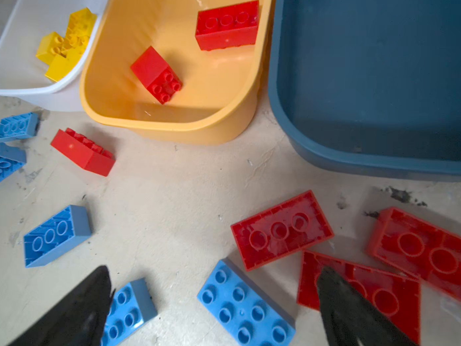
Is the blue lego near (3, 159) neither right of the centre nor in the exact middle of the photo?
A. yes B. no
A
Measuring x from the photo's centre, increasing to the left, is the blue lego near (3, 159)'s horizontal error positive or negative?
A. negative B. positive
B
